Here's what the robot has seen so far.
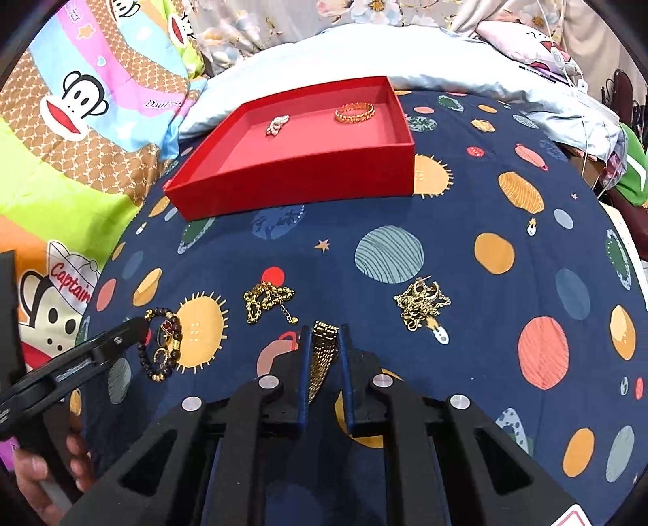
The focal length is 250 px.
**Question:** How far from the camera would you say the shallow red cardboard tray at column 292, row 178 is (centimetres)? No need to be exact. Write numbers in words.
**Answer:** nineteen centimetres

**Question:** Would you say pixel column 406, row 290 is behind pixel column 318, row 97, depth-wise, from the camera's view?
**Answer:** no

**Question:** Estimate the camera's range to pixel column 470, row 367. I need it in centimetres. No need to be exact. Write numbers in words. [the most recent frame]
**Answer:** twelve centimetres

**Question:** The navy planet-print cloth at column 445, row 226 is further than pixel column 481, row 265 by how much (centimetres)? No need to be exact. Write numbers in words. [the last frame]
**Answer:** two centimetres

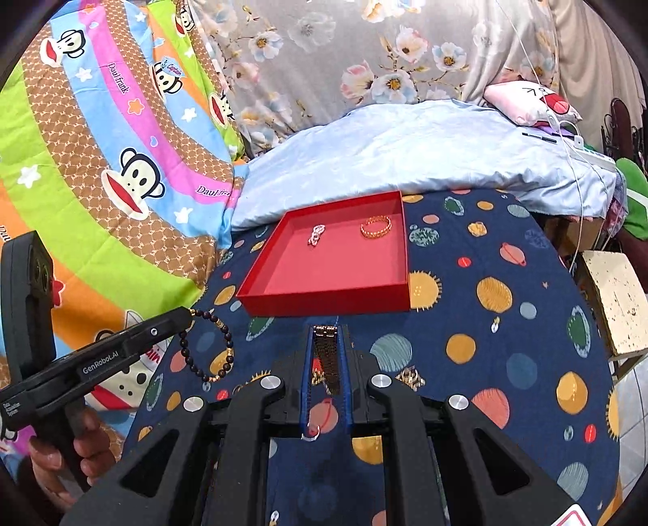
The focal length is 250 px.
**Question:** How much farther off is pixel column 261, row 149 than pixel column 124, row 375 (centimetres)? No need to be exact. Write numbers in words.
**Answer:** ninety-two centimetres

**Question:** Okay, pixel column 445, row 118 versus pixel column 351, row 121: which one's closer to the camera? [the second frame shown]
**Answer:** pixel column 445, row 118

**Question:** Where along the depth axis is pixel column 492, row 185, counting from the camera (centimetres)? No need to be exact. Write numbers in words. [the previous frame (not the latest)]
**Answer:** nineteen centimetres

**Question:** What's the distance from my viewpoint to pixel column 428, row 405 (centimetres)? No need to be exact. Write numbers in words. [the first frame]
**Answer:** seven centimetres

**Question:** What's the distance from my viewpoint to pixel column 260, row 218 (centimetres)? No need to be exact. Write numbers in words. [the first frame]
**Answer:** twenty-two centimetres

